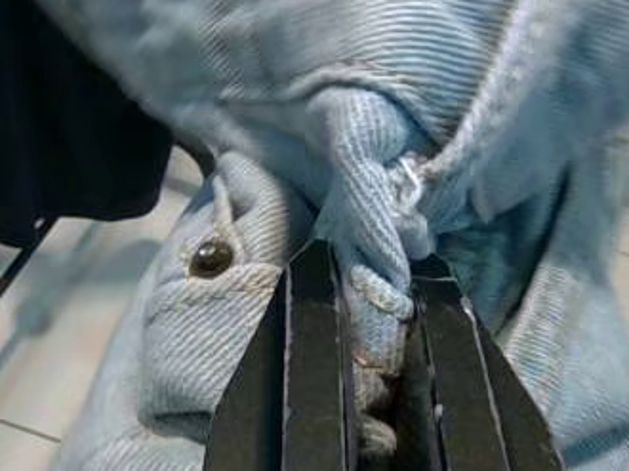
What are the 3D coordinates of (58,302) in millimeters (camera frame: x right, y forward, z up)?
(-334, 1015, -85)

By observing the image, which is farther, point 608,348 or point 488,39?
point 608,348

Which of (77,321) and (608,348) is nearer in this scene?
(608,348)

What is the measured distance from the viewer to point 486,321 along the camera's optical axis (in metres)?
0.124

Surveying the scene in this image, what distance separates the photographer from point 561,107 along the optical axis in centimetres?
9.9

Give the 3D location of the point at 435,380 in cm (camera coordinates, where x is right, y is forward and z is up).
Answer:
(1.2, 7.9, -1.4)

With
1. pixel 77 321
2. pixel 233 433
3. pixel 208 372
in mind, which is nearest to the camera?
pixel 233 433

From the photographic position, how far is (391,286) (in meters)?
0.089

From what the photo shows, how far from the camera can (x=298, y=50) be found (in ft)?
0.338

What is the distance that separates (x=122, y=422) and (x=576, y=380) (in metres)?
0.069

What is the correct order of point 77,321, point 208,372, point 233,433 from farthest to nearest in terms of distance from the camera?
point 77,321
point 208,372
point 233,433

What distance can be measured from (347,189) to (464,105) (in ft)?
0.056

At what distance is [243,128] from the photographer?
0.123m

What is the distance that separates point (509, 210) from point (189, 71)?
0.193ft

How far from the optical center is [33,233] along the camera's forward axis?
2.671 feet

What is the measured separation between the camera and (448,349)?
0.083m

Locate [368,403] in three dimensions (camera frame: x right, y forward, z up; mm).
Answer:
(6, 89, -19)

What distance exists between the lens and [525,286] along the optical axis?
0.123m

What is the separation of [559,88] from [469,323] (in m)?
0.033

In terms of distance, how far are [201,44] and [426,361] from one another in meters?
0.071

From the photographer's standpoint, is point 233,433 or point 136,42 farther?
point 136,42

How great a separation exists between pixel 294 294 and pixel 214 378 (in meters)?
0.024

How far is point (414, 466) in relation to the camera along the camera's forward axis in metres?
0.081
